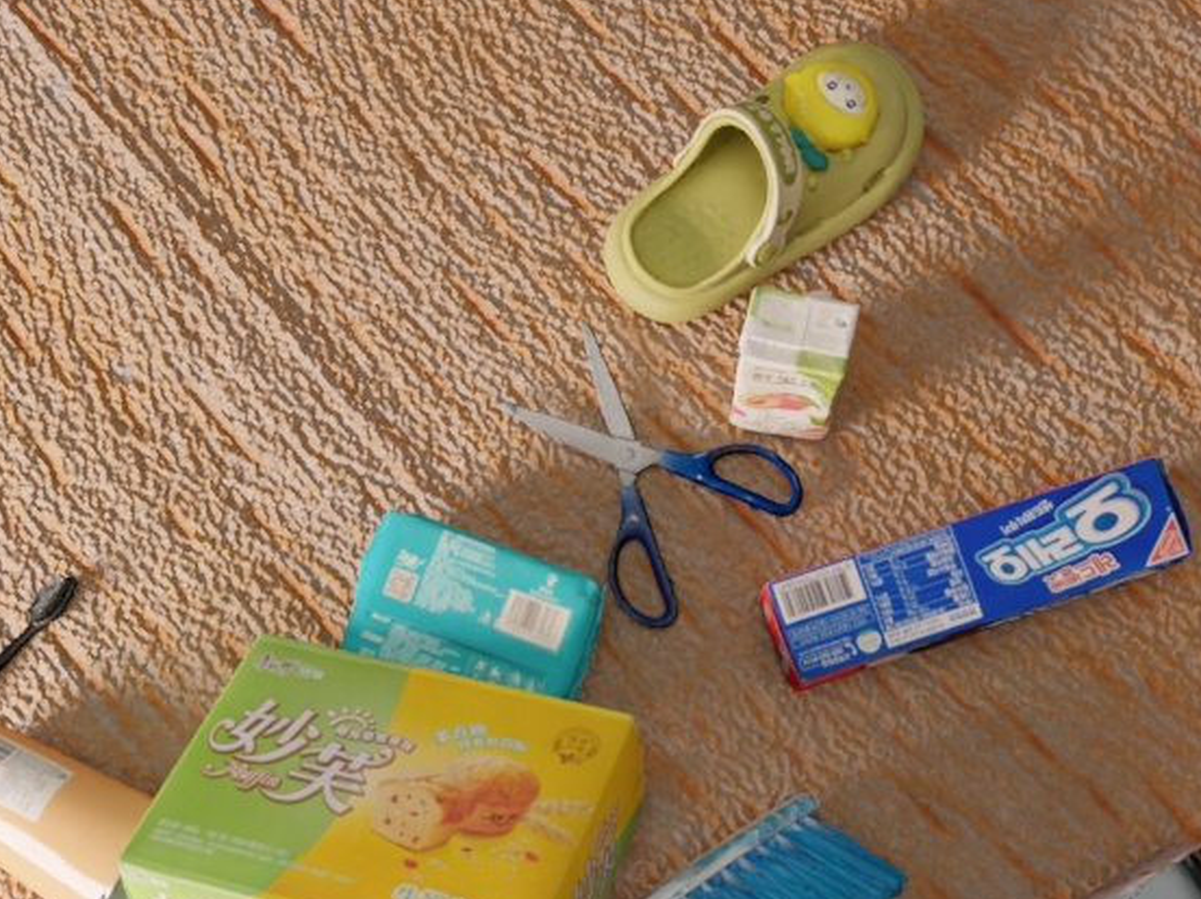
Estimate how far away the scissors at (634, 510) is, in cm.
105.1
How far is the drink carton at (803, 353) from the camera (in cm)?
99.8
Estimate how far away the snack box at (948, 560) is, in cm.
100.6
